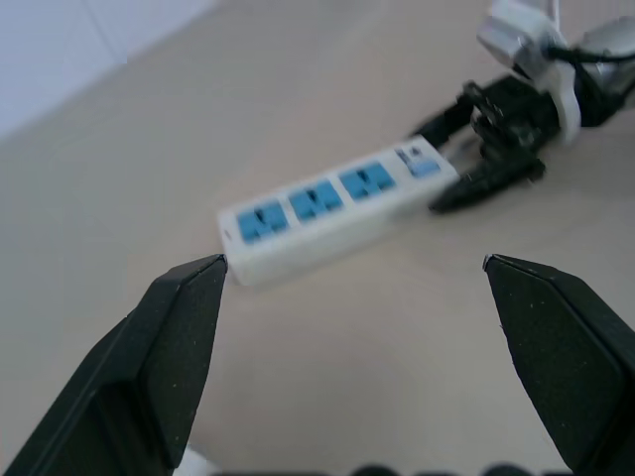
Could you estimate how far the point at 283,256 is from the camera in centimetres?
27.7

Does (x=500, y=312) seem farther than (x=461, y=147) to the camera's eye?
No

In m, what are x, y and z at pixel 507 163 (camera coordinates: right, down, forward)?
(0.130, -0.053, 0.265)

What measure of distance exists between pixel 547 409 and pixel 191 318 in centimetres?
7.3

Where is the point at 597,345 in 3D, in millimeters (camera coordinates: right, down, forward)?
(45, 17, 62)

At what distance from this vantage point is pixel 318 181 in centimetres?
30.3

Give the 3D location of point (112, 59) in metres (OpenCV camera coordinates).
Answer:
(-0.306, -0.273, 0.578)

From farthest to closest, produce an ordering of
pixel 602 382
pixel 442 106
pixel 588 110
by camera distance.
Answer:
1. pixel 442 106
2. pixel 588 110
3. pixel 602 382

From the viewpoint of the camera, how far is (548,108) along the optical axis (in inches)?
10.51

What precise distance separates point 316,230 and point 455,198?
0.102 m

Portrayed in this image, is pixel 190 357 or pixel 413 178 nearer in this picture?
pixel 190 357

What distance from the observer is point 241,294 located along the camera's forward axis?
0.916 feet

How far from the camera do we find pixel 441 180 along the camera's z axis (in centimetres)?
28.6

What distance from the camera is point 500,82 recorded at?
0.284m

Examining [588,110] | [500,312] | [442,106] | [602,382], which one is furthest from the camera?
[442,106]

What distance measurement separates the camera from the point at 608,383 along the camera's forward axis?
0.060 metres

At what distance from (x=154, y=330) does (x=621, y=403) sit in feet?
0.242

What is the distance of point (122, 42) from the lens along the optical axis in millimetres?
585

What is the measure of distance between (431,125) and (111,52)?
510mm

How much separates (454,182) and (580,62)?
10.9 centimetres

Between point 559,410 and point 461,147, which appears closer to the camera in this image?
point 559,410

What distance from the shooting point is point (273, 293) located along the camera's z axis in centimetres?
27.5

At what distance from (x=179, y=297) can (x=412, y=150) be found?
27.3cm
